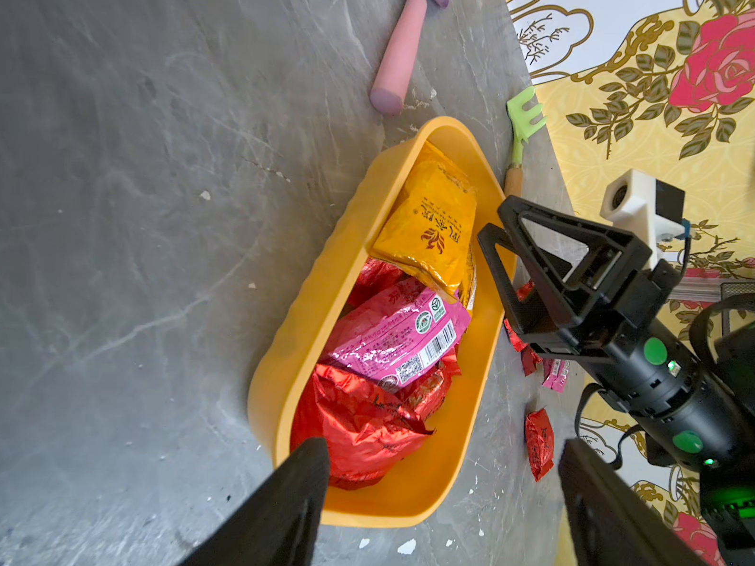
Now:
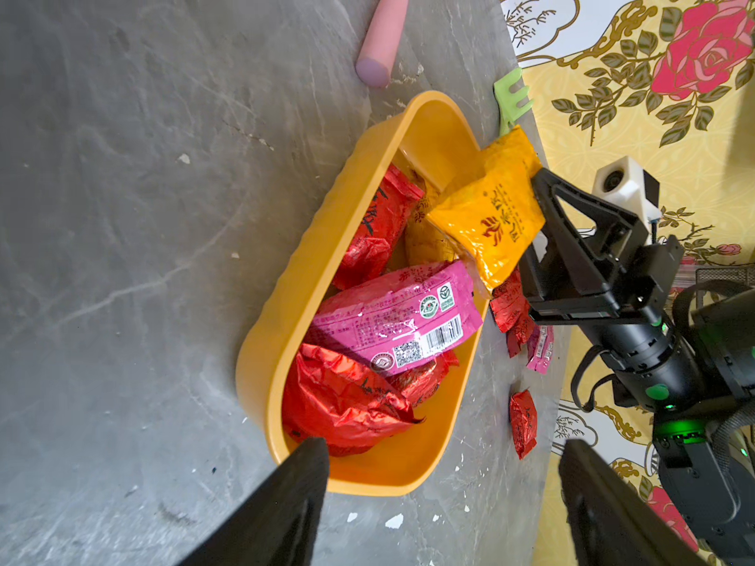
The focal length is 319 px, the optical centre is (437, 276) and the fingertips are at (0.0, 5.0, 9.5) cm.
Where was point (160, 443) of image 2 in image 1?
[177, 472]
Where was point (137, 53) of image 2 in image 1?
[163, 99]
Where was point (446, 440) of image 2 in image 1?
[459, 462]
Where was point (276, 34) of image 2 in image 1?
[293, 71]
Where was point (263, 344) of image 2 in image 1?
[275, 370]
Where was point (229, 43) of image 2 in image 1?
[249, 83]
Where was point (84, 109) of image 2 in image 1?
[114, 155]
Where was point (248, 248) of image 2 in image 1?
[264, 277]
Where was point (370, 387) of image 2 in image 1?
[382, 403]
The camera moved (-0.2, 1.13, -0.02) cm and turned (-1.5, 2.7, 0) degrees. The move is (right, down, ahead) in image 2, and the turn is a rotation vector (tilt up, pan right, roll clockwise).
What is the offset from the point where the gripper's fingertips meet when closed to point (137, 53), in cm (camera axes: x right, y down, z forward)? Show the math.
In image 1: (163, 99)
Lens distortion: small, but non-square pixels can throw off triangulation
Depth ≈ 14.4 cm
Right of the camera ≈ -13.6 cm
Down from the camera ≈ -9.5 cm
From the fingertips = (right, down, depth) - fingertips = (-13.6, -9.5, 14.4) - (0.0, 5.0, 9.5) = (-13.6, -14.5, 4.9) cm
Is that point where the fingertips would close? no
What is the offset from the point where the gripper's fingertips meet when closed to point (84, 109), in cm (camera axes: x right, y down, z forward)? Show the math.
In image 1: (114, 155)
Lens distortion: small, but non-square pixels can throw off triangulation
Depth ≈ 13.2 cm
Right of the camera ≈ -14.7 cm
Down from the camera ≈ -6.5 cm
From the fingertips = (right, down, depth) - fingertips = (-14.7, -6.5, 13.2) - (0.0, 5.0, 9.5) = (-14.7, -11.5, 3.7) cm
Is that point where the fingertips would close? no
